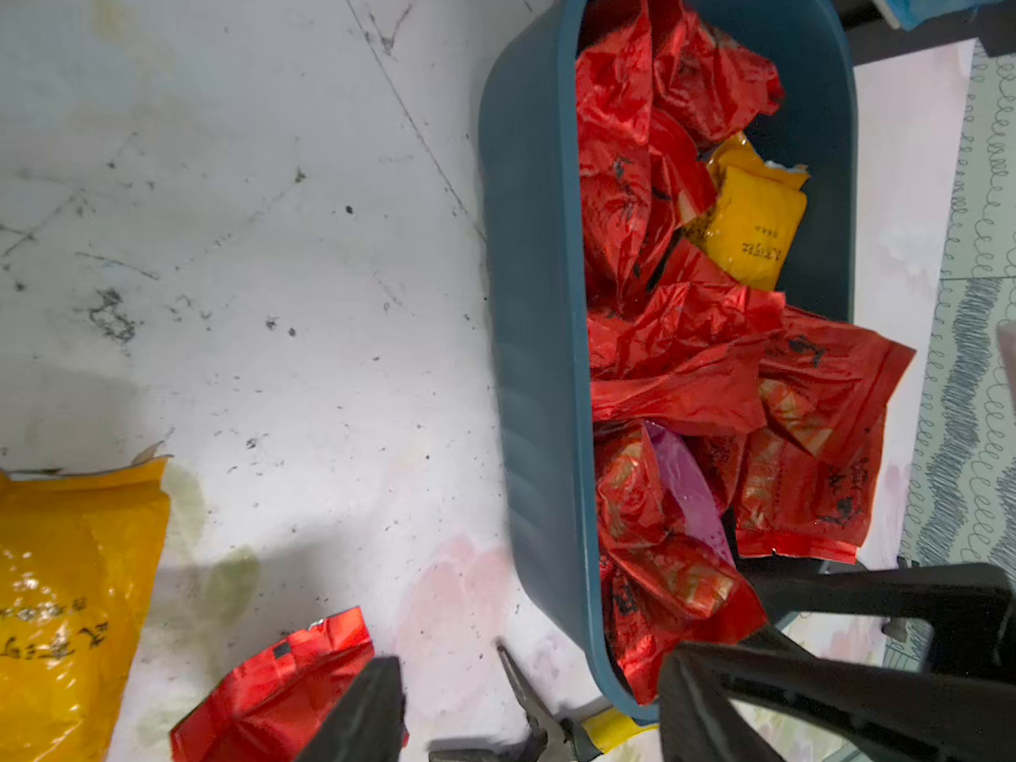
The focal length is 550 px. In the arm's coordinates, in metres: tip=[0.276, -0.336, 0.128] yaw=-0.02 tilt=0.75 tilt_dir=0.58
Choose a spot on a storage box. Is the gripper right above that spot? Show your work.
Storage box: pixel (530, 326)
Going straight down, the gripper lands at: (328, 516)
Offset right in the picture ≈ 0.052 m
Offset up in the picture ≈ 0.059 m
Picture right, in the arm's axes = (cos(yaw), sin(yaw)) = (cos(-0.02), sin(-0.02)) = (1.000, -0.020)
Picture up, in the arm's axes = (-sin(yaw), cos(yaw)) = (0.020, 1.000)
Move = offset right × picture right + offset up × picture up = 0.052 × (1.000, -0.020) + 0.059 × (0.020, 1.000) = (0.053, 0.058) m
New position = tip + move = (0.276, -0.336) + (0.053, 0.058) = (0.329, -0.278) m
Length of the move = √(0.053² + 0.058²) = 0.079 m
Lined up (within 0.02 m)? 0.079 ≥ 0.02, so no
